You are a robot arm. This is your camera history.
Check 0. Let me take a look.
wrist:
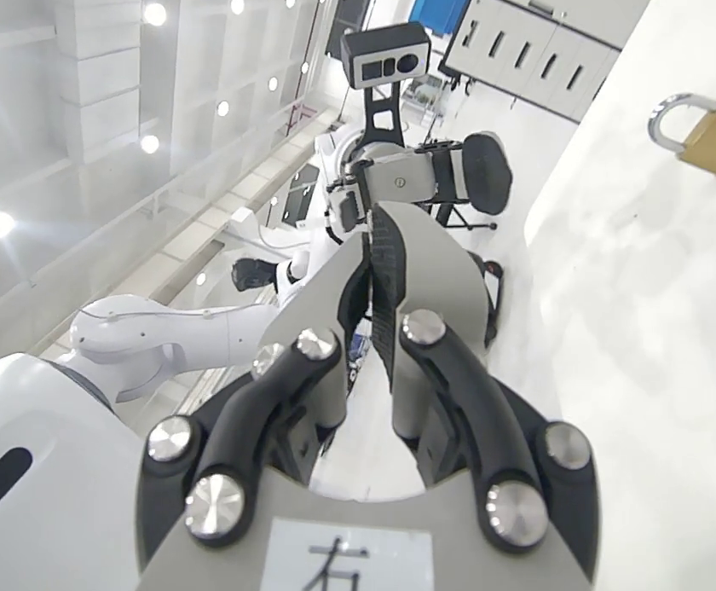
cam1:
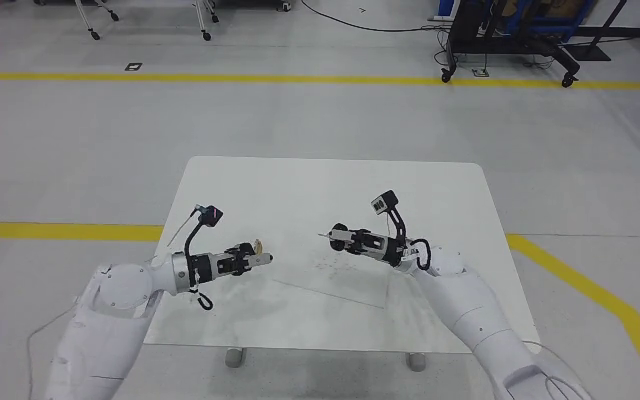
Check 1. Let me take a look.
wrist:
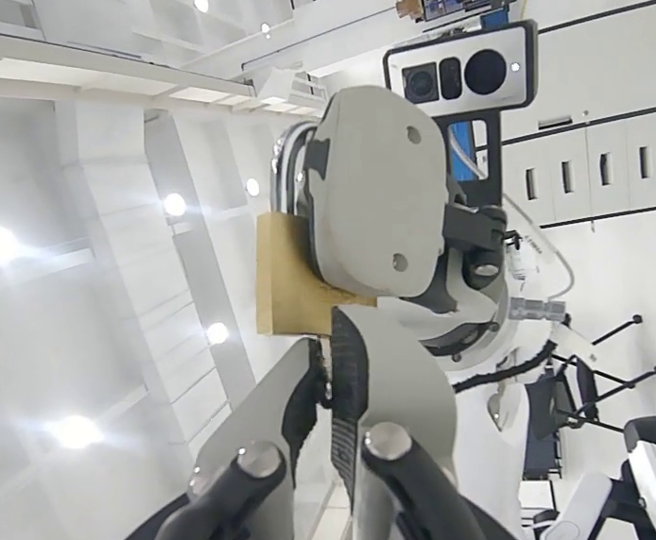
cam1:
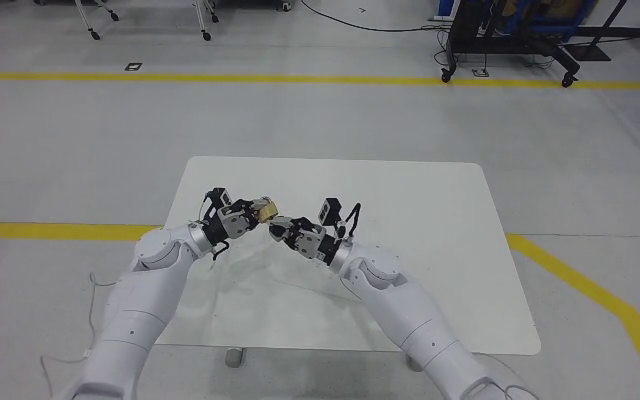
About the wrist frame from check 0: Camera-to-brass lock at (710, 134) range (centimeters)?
23.6 centimeters

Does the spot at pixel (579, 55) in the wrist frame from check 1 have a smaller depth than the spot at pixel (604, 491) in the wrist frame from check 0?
nope

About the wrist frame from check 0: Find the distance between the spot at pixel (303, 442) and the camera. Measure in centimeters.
8.8 centimeters

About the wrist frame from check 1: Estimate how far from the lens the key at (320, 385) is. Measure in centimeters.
11.2 centimeters

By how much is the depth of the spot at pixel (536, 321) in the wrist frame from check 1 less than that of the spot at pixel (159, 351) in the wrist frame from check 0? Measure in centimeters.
30.2 centimeters

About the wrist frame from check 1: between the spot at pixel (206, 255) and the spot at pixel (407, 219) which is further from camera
the spot at pixel (206, 255)

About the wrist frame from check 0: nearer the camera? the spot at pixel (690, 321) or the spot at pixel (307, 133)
the spot at pixel (690, 321)

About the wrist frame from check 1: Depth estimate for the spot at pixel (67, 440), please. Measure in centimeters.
332.3 centimeters

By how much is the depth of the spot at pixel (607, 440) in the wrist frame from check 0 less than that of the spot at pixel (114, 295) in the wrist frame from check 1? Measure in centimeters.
355.8 centimeters

